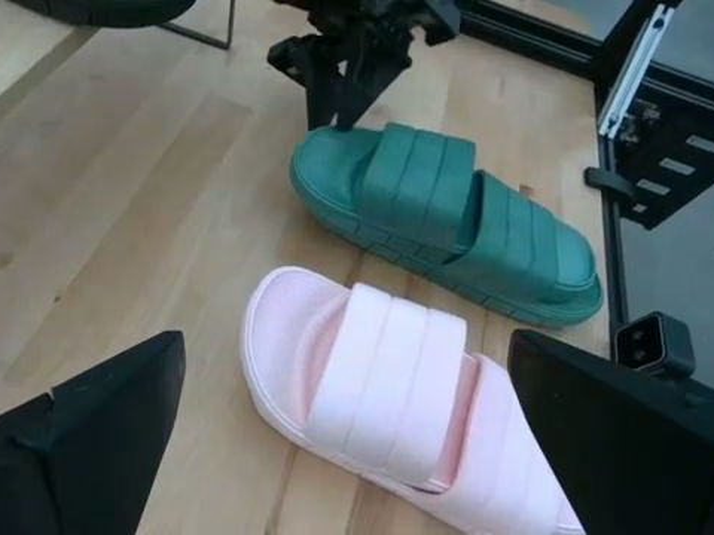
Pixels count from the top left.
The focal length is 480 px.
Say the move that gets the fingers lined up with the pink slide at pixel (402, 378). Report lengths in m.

Right: 0.039 metres; down: 0.086 metres.

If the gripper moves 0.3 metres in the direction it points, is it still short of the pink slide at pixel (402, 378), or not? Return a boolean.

False

